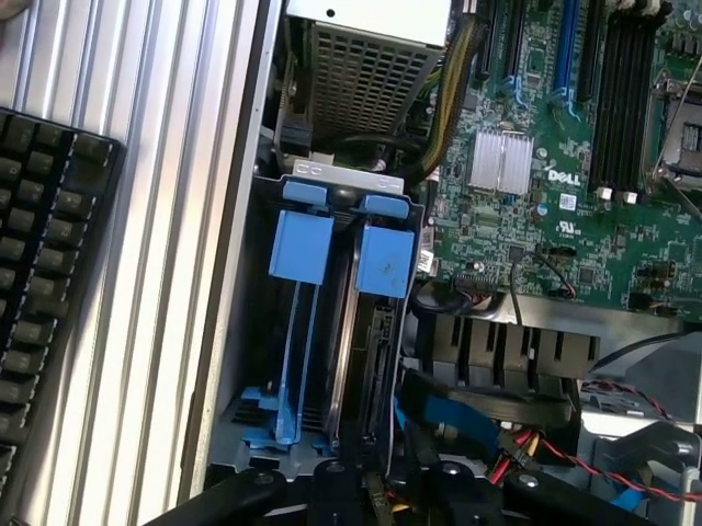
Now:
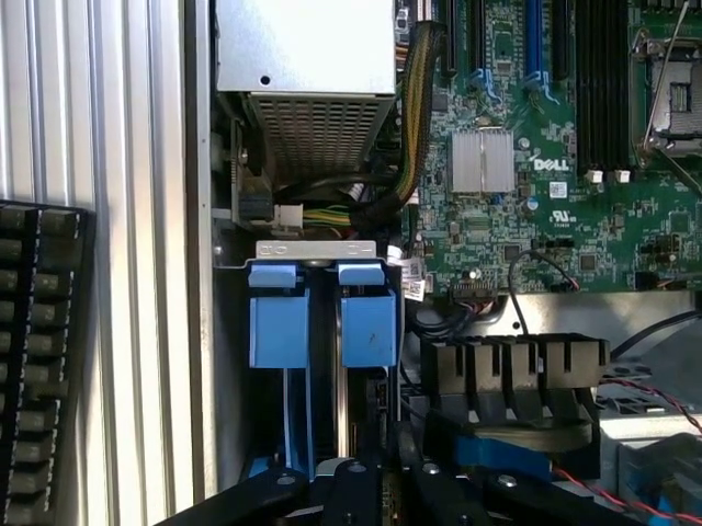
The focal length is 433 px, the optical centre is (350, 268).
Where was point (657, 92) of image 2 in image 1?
[671, 128]
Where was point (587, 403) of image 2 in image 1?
[571, 393]
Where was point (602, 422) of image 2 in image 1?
[584, 414]
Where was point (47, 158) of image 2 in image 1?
[91, 89]
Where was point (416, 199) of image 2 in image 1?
[436, 178]
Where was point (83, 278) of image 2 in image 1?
[103, 207]
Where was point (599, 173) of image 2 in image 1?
[608, 191]
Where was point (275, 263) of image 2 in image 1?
[309, 183]
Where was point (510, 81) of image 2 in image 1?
[537, 94]
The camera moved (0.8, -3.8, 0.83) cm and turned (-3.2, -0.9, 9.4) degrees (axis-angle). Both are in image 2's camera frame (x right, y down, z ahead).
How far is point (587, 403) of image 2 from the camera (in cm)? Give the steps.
Match in image 1: (571, 393)
Lens distortion: small
With the camera's turn undone = (571, 393) rotated by (3.2, 0.9, -9.4) degrees = (592, 330)
Disparity in y = 330 - 403 = -73 px
Pixels from centre = 330 - 268 = 62 px
Depth = (focal length * move down - pixels from centre * move ahead) / disparity = (433 * (-3.8) - 62 * 0.83) / (-73) = (-1645.4 - 51.46) / (-73) = -1696.86 / (-73) = 23.2 cm
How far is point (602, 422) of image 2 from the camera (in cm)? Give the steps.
Match in image 1: (584, 414)
Lens distortion: small
With the camera's turn undone = (584, 414) rotated by (3.2, 0.9, -9.4) degrees = (608, 349)
Disparity in y = 349 - 422 = -73 px
Pixels from centre = 349 - 268 = 81 px
Depth = (focal length * move down - pixels from centre * move ahead) / disparity = (433 * (-3.8) - 81 * 0.83) / (-73) = (-1645.4 - 67.23) / (-73) = -1712.63 / (-73) = 23.5 cm
